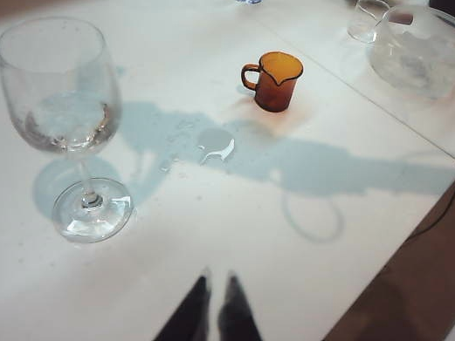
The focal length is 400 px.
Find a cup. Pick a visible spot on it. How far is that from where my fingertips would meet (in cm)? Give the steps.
Where the fingertips would meet: at (217, 291), depth: about 9.5 cm
Cup: at (279, 68), depth: about 51.7 cm
Ahead = object depth - fingertip depth = 51.7 - 9.5 = 42.2 cm
Right of the fingertips: about 3.9 cm
Down from the fingertips: about -12.2 cm
Distance = sqrt(ahead^2 + right^2 + down^2) = sqrt(42.2^2 + 3.9^2 + (-12.2)^2) = 44.1 cm
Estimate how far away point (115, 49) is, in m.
0.57
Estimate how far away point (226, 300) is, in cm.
36.0
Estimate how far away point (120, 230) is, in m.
0.39
